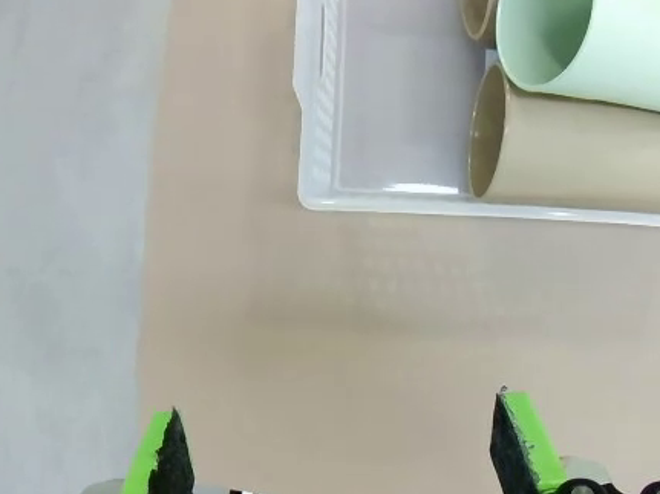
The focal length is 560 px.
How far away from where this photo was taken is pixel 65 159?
1.051m

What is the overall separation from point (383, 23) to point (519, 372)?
0.278 metres

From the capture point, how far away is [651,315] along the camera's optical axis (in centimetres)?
39.7

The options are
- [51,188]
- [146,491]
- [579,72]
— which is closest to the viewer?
[146,491]

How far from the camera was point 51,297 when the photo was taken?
106.0 cm

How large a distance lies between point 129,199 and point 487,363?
0.840 metres

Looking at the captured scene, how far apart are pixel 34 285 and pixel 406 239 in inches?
37.72

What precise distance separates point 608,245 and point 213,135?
309 mm

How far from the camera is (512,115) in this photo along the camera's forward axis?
27.6cm

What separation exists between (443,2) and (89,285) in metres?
0.913

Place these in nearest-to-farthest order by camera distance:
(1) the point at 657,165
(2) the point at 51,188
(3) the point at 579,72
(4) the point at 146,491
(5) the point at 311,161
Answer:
(4) the point at 146,491 → (3) the point at 579,72 → (1) the point at 657,165 → (5) the point at 311,161 → (2) the point at 51,188

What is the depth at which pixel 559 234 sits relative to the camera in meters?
0.393

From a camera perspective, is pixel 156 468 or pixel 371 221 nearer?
pixel 156 468

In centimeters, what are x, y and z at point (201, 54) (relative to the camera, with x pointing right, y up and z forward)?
(-9.3, 14.2, 38.3)

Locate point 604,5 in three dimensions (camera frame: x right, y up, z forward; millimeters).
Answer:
(125, 109, 214)

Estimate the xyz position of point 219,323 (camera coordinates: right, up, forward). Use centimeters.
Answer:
(-7.9, -5.5, 39.2)

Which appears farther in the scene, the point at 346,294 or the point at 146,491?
the point at 346,294

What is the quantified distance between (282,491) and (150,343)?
0.152 meters

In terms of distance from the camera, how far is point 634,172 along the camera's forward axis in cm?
28.7

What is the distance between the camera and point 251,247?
15.35 inches

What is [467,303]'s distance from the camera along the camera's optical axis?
0.394 m

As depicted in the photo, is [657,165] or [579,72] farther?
[657,165]

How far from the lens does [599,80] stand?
24.5 centimetres
